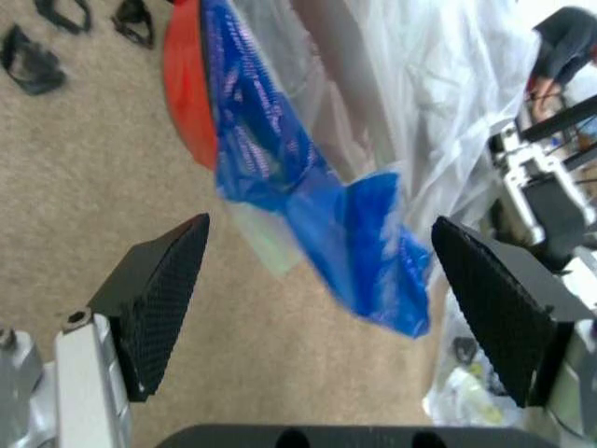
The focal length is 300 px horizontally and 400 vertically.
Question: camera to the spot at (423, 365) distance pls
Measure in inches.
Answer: 29.2 inches

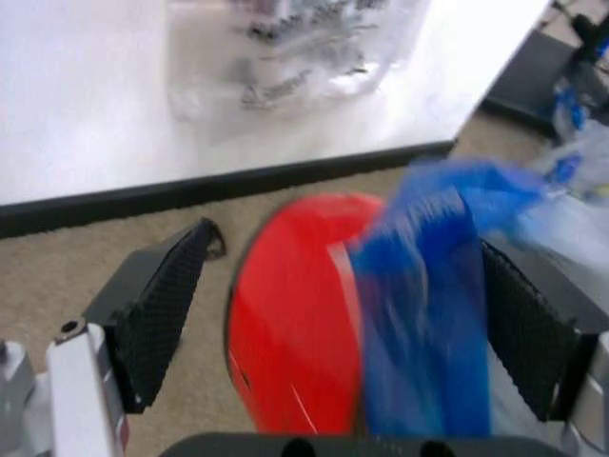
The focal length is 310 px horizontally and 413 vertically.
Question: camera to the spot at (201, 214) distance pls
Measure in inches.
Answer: 21.0 inches

